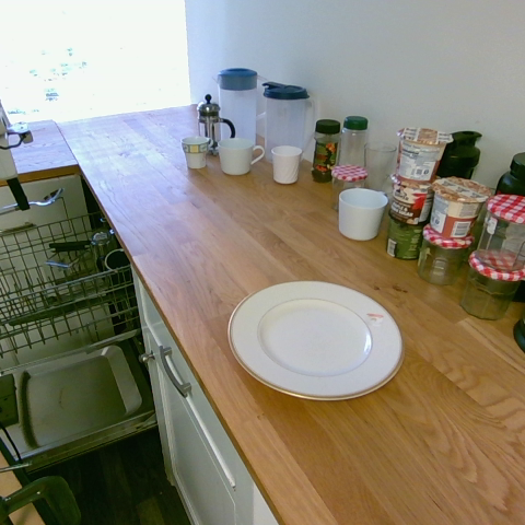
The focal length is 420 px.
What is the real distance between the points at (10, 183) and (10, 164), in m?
0.100
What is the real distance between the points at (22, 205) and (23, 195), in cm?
2.5
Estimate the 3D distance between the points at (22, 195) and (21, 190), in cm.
1.1
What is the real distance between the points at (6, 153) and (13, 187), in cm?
12.2
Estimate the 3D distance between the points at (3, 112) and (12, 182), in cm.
14.2
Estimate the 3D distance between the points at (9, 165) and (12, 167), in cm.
0.7
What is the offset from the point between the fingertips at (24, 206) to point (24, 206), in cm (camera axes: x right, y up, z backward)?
0.5, -0.1, 0.9
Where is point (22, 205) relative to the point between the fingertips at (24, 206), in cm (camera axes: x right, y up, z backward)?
0.2, 0.1, 1.3
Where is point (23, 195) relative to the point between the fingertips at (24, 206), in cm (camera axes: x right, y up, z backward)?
1.1, 2.1, 2.4
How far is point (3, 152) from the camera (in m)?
0.786
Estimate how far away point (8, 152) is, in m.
0.790
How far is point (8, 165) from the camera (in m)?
0.797
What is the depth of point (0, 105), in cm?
81.4
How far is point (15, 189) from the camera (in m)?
0.897
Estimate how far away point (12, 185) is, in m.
0.889
